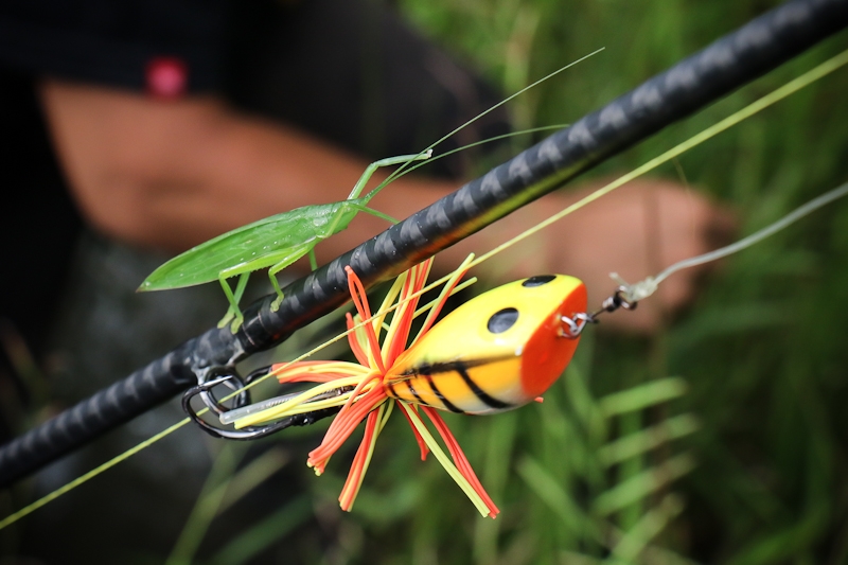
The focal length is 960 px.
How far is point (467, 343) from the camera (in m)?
0.179
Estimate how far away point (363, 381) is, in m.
0.187
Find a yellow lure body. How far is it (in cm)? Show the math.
Position in the image: (492, 349)
Edges: (394, 398), (585, 300)
Apparent size = sqrt((585 - 394)^2 + (398 - 300)^2) = 215 px
Physical size ≈ 4.0 cm
Depth = focal length * physical size / apparent size = 960 * 4.0 / 215 = 17.9 cm
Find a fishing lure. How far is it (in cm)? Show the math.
Position in the image: (435, 366)
Edges: (222, 420), (584, 312)
Apparent size = sqrt((584 - 222)^2 + (420 - 312)^2) = 378 px
Physical size ≈ 7.2 cm
Depth = focal length * physical size / apparent size = 960 * 7.2 / 378 = 18.3 cm
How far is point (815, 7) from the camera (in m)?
0.164
